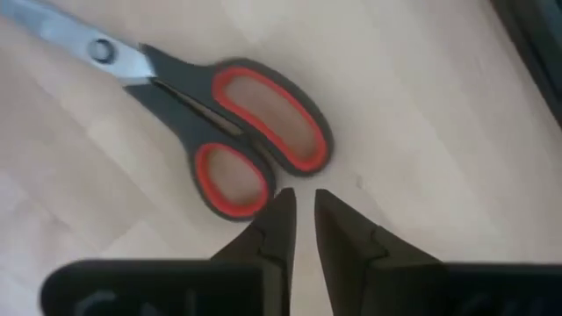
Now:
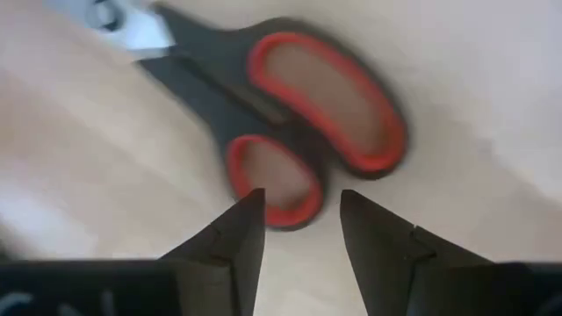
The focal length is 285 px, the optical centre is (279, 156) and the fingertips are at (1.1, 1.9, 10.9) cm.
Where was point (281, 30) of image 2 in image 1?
[238, 66]
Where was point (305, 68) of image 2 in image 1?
[253, 96]
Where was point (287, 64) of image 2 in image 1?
[242, 91]
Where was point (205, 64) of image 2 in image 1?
[178, 90]
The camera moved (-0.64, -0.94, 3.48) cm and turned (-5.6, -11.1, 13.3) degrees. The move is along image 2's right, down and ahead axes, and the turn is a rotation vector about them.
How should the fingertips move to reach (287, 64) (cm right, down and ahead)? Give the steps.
In image 1: (242, 91)
Lens distortion: small
Corrected for the turn = (242, 91) rotated by (5.6, 11.1, -13.3) degrees = (279, 66)
Parallax in x = 279 − 287 = -8 px, too small to triangulate
Estimated depth ≈ 10.5 cm
Right of the camera = (x − centre x) × depth ÷ focal length = (287 − 279) × 10.5 ÷ 285 = 0.3 cm
Down from the camera = (y − centre y) × depth ÷ focal length = (64 − 156) × 10.5 ÷ 285 = -3.4 cm
From the fingertips = (right, down, depth) − fingertips = (0.3, -3.4, 10.5) − (1.1, 1.9, 10.9) = (-0.8, -5.3, -0.4) cm
Would closing now pinch that exact spot? no
